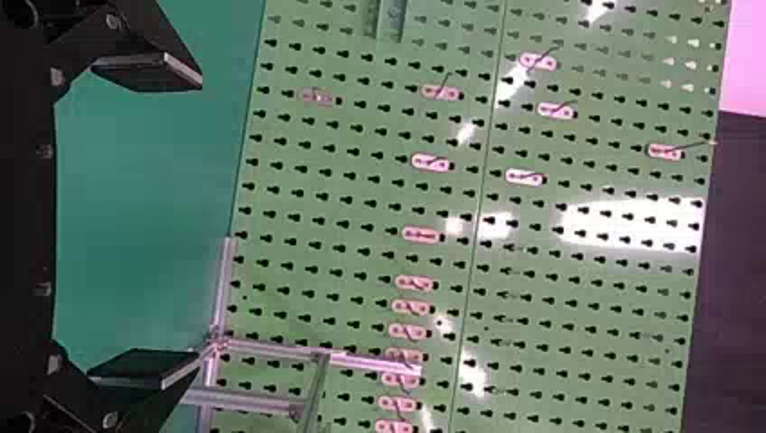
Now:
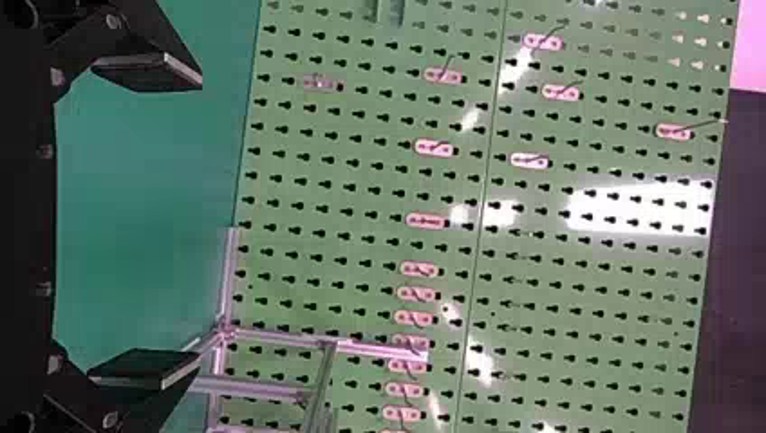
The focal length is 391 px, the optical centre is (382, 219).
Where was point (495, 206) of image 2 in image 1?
[490, 221]
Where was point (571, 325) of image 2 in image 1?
[564, 341]
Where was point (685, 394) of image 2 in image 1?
[676, 411]
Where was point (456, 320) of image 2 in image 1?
[449, 334]
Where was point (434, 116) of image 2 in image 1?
[431, 131]
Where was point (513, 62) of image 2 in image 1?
[510, 80]
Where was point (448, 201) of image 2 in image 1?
[444, 215]
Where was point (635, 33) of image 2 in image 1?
[627, 55]
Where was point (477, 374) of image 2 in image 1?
[470, 388]
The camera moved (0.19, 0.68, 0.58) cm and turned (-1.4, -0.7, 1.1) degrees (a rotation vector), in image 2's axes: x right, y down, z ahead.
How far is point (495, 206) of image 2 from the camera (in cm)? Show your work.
Match in image 1: (490, 221)
Lens distortion: small
Corrected for the turn = (490, 221) rotated by (1.4, 0.7, -1.1) degrees = (495, 209)
Disparity in y = 209 - 206 = 3 px, too small to triangulate
Estimated depth ≈ 82.0 cm
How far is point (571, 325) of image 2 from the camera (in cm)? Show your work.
Match in image 1: (564, 341)
Lens distortion: small
Corrected for the turn = (564, 341) rotated by (1.4, 0.7, -1.1) degrees = (571, 328)
Disparity in y = 328 - 325 = 3 px, too small to triangulate
Estimated depth ≈ 81.1 cm
